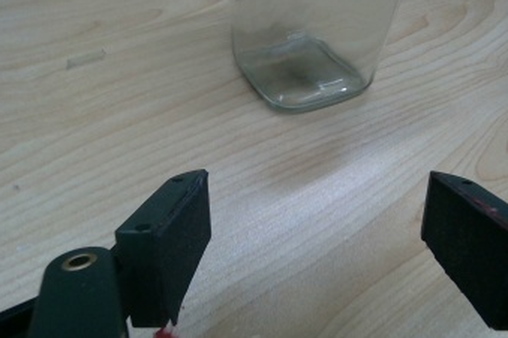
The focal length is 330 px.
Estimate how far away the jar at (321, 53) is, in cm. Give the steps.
Real size ≈ 9.8 cm
Opposite edges: (234, 53), (378, 53)
Apparent size = 378 − 234 = 144 px
Distance from the camera = focal length × real size / apparent size = 330 × 9.8 / 144 = 22.5 cm
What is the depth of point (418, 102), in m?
0.195
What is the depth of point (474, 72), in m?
0.220
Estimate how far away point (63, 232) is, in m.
0.127
